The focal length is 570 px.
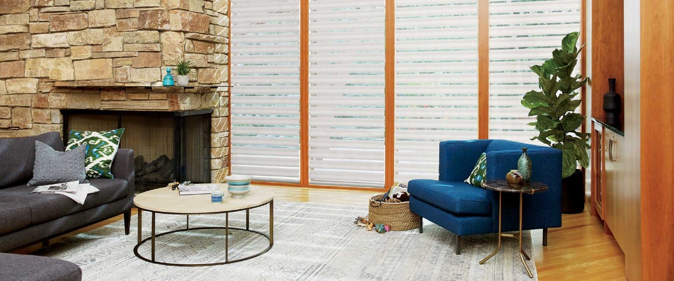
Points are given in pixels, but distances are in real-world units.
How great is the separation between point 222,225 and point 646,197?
320 cm

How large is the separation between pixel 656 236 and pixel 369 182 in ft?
12.8

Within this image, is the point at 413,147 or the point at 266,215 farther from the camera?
the point at 413,147

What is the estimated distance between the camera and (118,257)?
3891 mm

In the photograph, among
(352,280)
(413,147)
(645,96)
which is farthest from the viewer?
(413,147)

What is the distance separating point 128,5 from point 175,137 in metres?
1.51

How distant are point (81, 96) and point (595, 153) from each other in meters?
5.29

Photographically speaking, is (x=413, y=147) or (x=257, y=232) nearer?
(x=257, y=232)

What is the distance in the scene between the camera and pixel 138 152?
243 inches

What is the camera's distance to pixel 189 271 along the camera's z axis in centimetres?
360

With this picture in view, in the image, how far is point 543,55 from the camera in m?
5.92

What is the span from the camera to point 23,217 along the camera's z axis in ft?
11.7

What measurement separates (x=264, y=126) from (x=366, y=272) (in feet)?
12.0

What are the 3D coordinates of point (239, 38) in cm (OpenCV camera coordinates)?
(-119, -124, 698)

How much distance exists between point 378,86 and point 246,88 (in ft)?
5.44

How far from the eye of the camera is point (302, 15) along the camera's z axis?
22.1 feet

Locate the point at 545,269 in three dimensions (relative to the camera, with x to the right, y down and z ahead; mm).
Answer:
(1355, 834, 3705)

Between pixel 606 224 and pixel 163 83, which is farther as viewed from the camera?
pixel 163 83

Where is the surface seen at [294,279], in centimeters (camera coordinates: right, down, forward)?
(-26, 84, 346)

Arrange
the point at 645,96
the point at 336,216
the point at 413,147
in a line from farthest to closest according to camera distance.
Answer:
the point at 413,147 → the point at 336,216 → the point at 645,96

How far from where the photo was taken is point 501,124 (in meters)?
6.09

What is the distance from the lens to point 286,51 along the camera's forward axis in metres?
6.81

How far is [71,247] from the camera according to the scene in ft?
13.5
